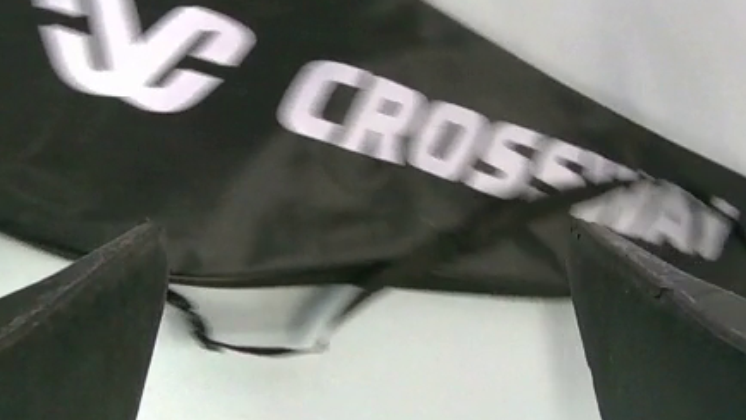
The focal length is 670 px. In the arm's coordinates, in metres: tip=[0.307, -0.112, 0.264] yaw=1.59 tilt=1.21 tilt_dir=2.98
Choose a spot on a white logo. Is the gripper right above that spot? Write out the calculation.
White logo: at (136, 69)
Going straight down, the gripper lands at: (173, 298)
Error right in the image ≈ -0.034 m
Error up in the image ≈ 0.119 m
Image right, in the arm's axes = (cos(yaw), sin(yaw)) = (cos(1.59), sin(1.59)) = (-0.019, 1.000)
Image up, in the arm's axes = (-sin(yaw), cos(yaw)) = (-1.000, -0.019)
Move = error right × image right + error up × image up = -0.034 × (-0.019, 1.000) + 0.119 × (-1.000, -0.019) = (-0.118, -0.036) m
New position = tip + move = (0.307, -0.112) + (-0.118, -0.036) = (0.189, -0.148) m
Distance to move = √((-0.118)² + (-0.036)²) = 0.123 m
Lined up (within 0.02 m)? 0.123 ≥ 0.02, so no
